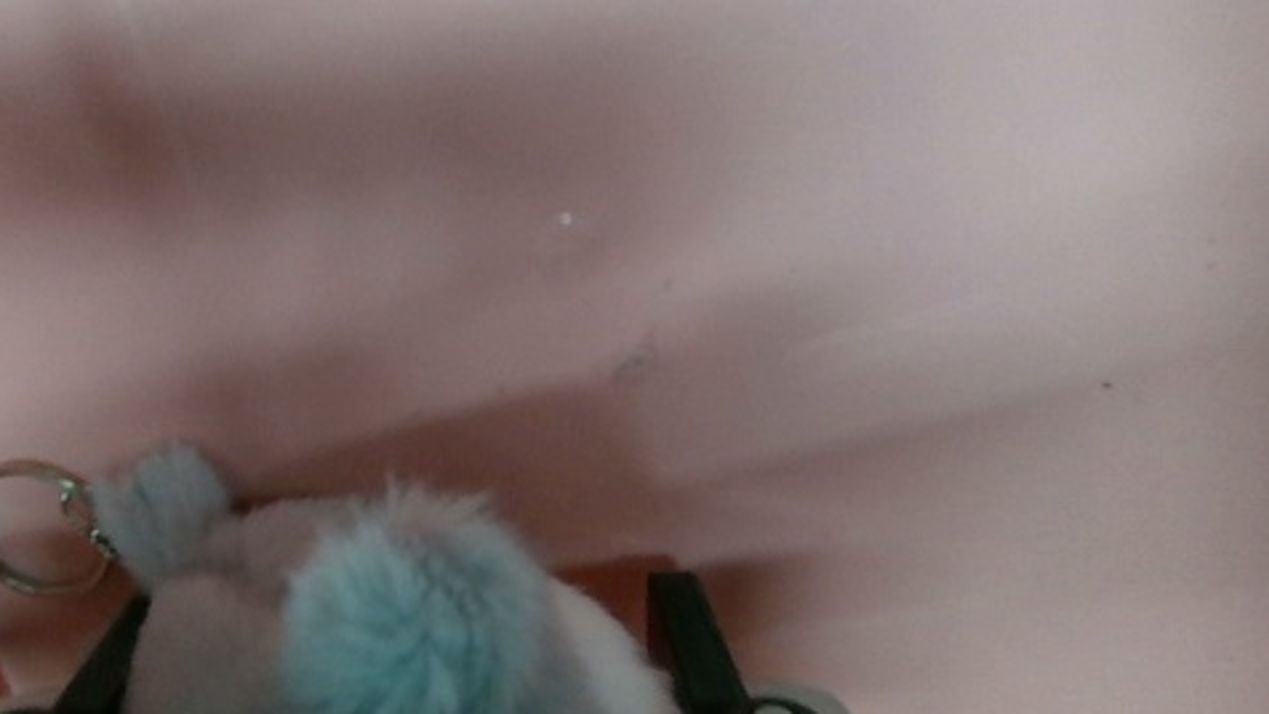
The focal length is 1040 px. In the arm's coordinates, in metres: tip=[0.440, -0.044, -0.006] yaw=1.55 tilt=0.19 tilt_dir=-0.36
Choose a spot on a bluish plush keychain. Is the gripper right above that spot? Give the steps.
Bluish plush keychain: pixel (390, 675)
Going straight down, the gripper lands at: (420, 613)
Offset right in the image ≈ 0.002 m
Offset up in the image ≈ 0.023 m (measured in the arm's xy plane; from this camera angle, the point appears below the landing spot)
Image right, in the arm's axes = (cos(yaw), sin(yaw)) = (cos(1.55), sin(1.55)) = (0.021, 1.000)
Image up, in the arm's axes = (-sin(yaw), cos(yaw)) = (-1.000, 0.021)
Move = offset right × image right + offset up × image up = 0.002 × (0.021, 1.000) + 0.023 × (-1.000, 0.021) = (-0.023, 0.002) m
Target = tip + move = (0.440, -0.044) + (-0.023, 0.002) = (0.417, -0.042) m
Length of the move = √((-0.023)² + 0.002²) = 0.023 m
Lined up (within 0.02 m)? 0.023 ≥ 0.02, so no
